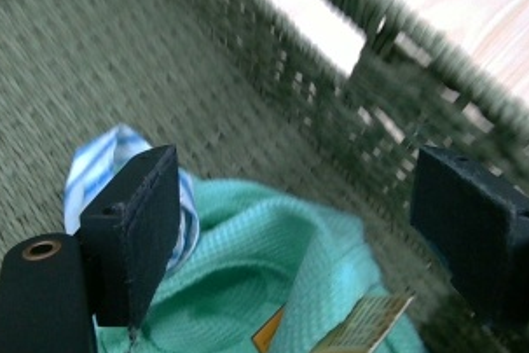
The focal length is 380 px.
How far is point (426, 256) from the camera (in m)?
0.195
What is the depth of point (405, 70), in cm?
11.6
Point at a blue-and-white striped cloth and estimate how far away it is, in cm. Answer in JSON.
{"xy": [102, 156], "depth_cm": 17.7}
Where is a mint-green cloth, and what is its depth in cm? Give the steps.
Pixel: (283, 252)
Opposite edges: (257, 329), (259, 186)
Apparent size = √((259 − 257)² + (329 − 186)²) = 143 px
Actual size ≈ 6.7 cm
Distance = focal length × actual size ÷ apparent size = 380 × 6.7 ÷ 143 = 17.8 cm
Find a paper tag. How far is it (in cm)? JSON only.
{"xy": [262, 339], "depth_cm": 17.3}
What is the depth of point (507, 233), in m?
0.067
